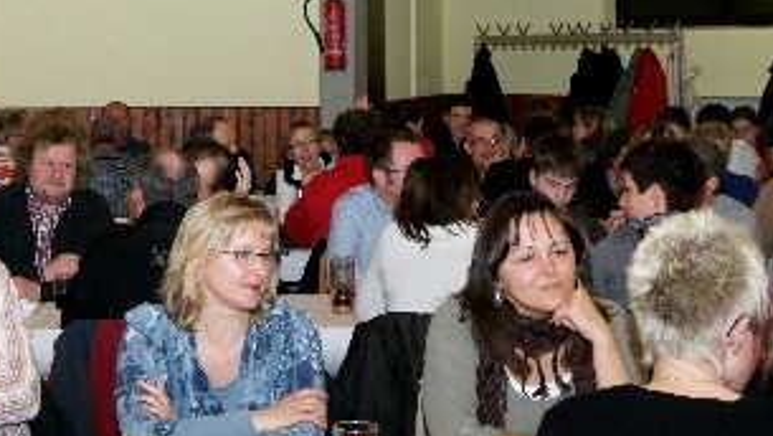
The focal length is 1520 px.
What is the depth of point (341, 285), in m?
4.297
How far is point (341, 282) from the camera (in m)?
4.297
